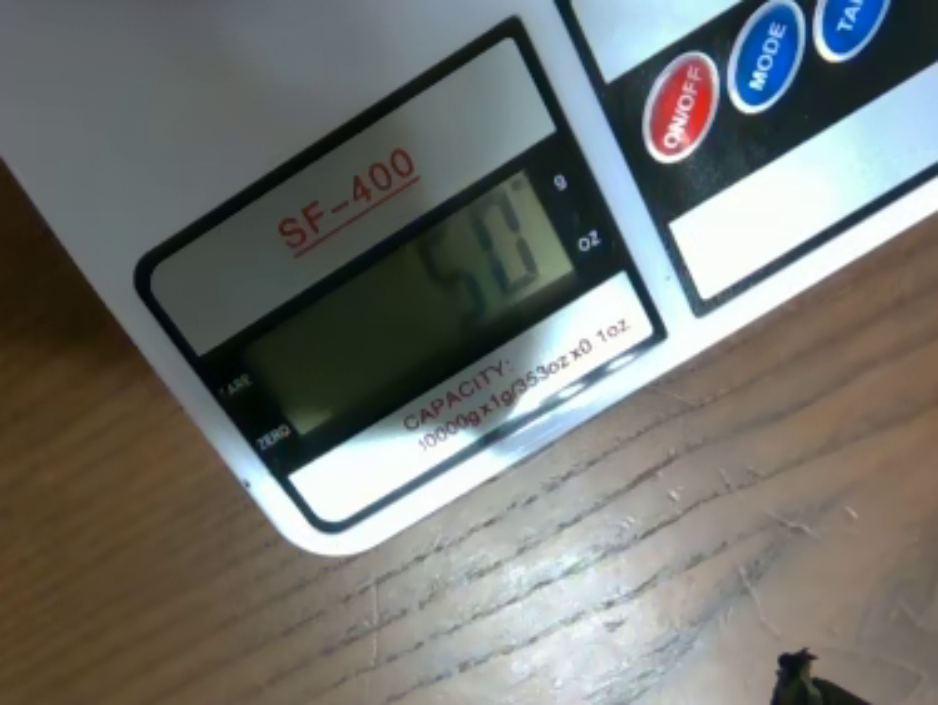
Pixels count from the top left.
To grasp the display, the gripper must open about 19mm.
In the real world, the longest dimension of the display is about 52mm.
